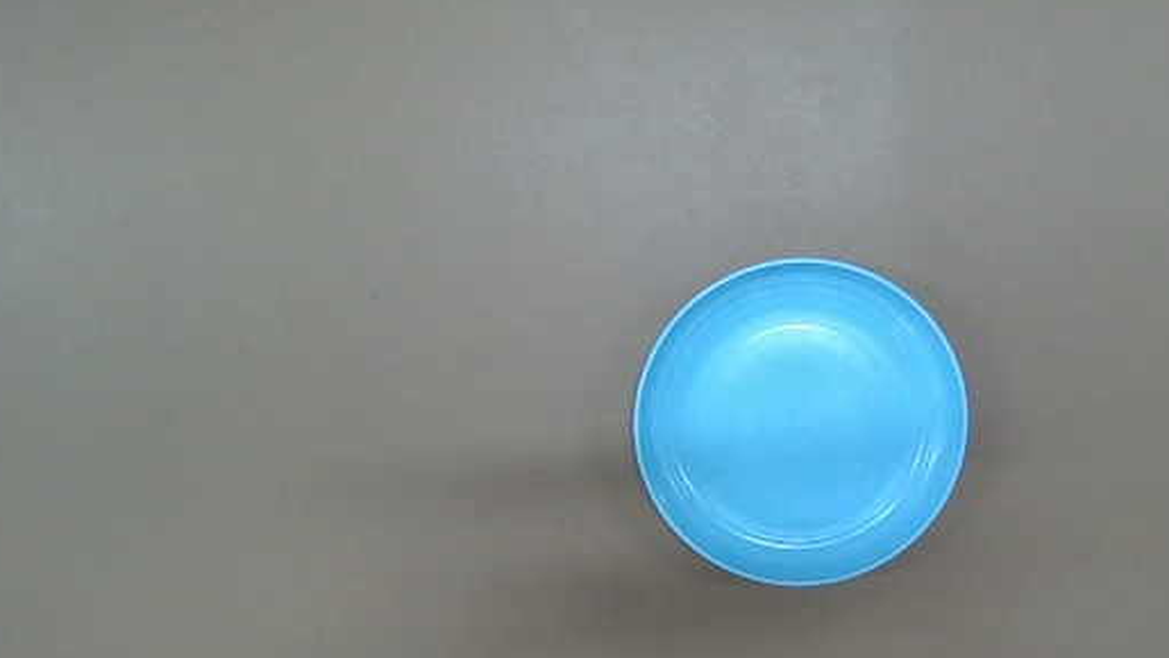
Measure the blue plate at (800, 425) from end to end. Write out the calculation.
True size: about 19.6 cm
Opposite edges: (684, 539), (919, 305)
Apparent size = sqrt((919 - 684)^2 + (539 - 305)^2) = 332 px
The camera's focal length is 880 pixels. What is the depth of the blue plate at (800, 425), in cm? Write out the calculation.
Distance from the camera = focal length * true size / apparent size = 880 * 19.6 / 332 = 52.0 cm
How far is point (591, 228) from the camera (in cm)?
52.4
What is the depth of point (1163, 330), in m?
0.531
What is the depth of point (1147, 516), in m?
0.553
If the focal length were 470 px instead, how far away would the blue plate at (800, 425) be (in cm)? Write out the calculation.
Distance from the camera = focal length * true size / apparent size = 470 * 19.6 / 332 = 27.7 cm
